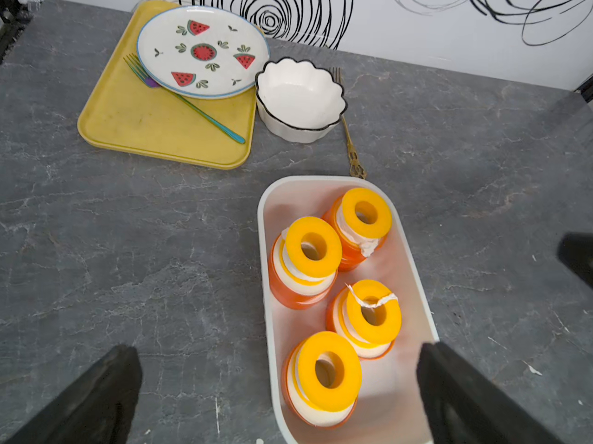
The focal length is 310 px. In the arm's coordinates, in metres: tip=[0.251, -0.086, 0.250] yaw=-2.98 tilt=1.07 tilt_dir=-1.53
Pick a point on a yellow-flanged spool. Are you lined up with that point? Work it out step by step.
Yellow-flanged spool: at (322, 369)
Going straight down, the gripper lands at: (220, 385)
Gap right in the image ≈ 0.093 m
Gap up in the image ≈ 0.012 m
Image right, in the arm's axes = (cos(yaw), sin(yaw)) = (cos(-2.98), sin(-2.98)) = (-0.987, -0.161)
Image up, in the arm's axes = (-sin(yaw), cos(yaw)) = (0.161, -0.987)
Move = gap right × image right + gap up × image up = 0.093 × (-0.987, -0.161) + 0.012 × (0.161, -0.987) = (-0.090, -0.027) m
Goal = tip + move = (0.251, -0.086) + (-0.090, -0.027) = (0.161, -0.113) m
Length of the move = √((-0.090)² + (-0.027)²) = 0.094 m
Lined up (within 0.02 m)? 0.094 ≥ 0.02, so no
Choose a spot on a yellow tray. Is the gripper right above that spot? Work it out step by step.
Yellow tray: at (133, 118)
Going straight down, the gripper lands at: (220, 385)
Gap right in the image ≈ -0.148 m
Gap up in the image ≈ 0.293 m
Image right, in the arm's axes = (cos(yaw), sin(yaw)) = (cos(-2.98), sin(-2.98)) = (-0.987, -0.161)
Image up, in the arm's axes = (-sin(yaw), cos(yaw)) = (0.161, -0.987)
Move = gap right × image right + gap up × image up = -0.148 × (-0.987, -0.161) + 0.293 × (0.161, -0.987) = (0.193, -0.265) m
Goal = tip + move = (0.251, -0.086) + (0.193, -0.265) = (0.444, -0.351) m
Length of the move = √(0.193² + (-0.265)²) = 0.328 m
Lined up (within 0.02 m)? 0.328 ≥ 0.02, so no
